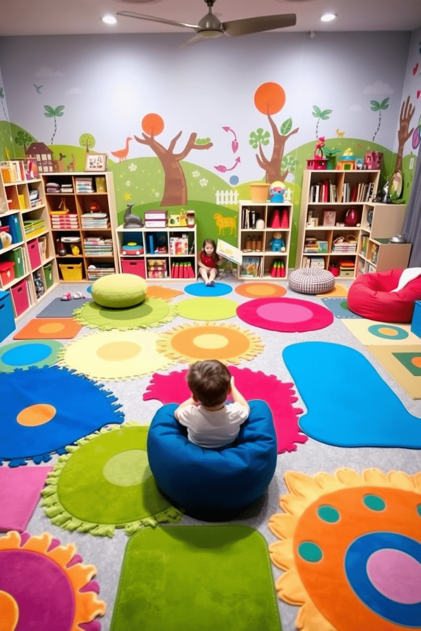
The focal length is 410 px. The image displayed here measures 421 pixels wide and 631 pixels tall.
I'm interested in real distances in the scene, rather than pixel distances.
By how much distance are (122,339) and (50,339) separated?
0.78 m

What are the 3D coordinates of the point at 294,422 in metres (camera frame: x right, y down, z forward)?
(0.62, 0.79, 3.00)

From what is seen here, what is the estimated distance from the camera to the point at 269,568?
1.97 meters

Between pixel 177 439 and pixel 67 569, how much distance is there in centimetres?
80

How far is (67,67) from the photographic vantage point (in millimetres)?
5602

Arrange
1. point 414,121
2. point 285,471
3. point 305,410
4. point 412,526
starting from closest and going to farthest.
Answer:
point 412,526 < point 285,471 < point 305,410 < point 414,121

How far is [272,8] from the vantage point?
459 cm

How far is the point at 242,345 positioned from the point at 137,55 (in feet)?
14.2

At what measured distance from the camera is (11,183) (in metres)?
4.86

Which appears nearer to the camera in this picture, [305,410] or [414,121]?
[305,410]

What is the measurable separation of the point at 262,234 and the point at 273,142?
1.33m

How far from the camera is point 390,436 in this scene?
2.85 metres

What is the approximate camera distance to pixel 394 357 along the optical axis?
12.9 ft

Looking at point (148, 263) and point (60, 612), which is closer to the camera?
point (60, 612)

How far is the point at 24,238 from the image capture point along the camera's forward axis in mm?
5137

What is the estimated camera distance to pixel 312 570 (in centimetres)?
196

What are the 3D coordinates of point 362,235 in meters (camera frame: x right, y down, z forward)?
(2.32, -1.22, 6.22)

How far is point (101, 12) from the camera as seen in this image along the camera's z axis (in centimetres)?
462

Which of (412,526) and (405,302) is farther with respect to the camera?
(405,302)

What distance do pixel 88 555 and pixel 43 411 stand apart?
4.41 ft

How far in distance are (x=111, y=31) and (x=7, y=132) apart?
1991 millimetres

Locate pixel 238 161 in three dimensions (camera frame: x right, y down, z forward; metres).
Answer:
(0.42, -2.30, 6.04)

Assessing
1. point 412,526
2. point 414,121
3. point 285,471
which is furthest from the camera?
point 414,121
